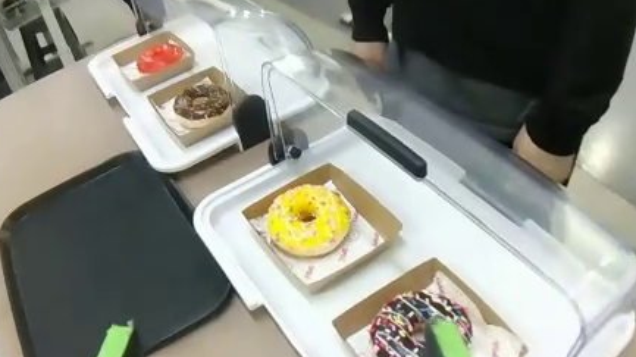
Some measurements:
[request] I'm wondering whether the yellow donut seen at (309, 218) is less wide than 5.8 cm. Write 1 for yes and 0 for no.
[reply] 0
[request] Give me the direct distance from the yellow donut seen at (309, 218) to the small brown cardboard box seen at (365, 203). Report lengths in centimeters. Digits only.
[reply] 6.7
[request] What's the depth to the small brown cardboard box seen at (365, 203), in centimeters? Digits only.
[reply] 60.2
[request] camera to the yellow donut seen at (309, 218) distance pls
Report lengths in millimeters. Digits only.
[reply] 613
